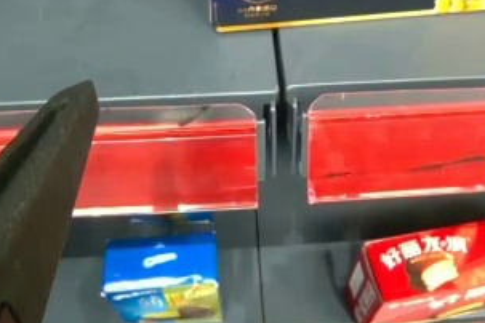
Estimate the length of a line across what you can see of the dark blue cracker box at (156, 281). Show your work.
True size ~ 9.4 cm
Endpoints: (104, 285), (217, 277)
Size in the image = sqrt((217 - 104)**2 + (285 - 277)**2) = 113 px
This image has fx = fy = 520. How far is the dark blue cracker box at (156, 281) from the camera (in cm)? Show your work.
Distance = focal length * true size / size in the image = 520 * 9.4 / 113 = 43.3 cm
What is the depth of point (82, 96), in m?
0.115
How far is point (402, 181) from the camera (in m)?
0.203
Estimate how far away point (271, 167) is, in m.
0.210
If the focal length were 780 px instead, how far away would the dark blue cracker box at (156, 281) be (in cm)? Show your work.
Distance = focal length * true size / size in the image = 780 * 9.4 / 113 = 64.9 cm
